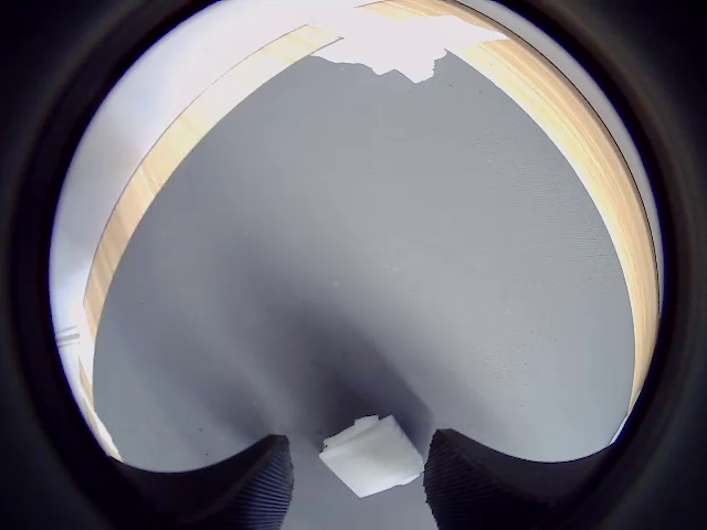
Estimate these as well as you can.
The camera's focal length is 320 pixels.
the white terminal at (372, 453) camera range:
7.6 cm
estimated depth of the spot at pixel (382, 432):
7.8 cm
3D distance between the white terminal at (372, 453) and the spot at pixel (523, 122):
12.8 cm
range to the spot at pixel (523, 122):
8.6 cm
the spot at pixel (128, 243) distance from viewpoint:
9.1 cm
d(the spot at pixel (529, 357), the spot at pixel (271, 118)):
11.8 cm
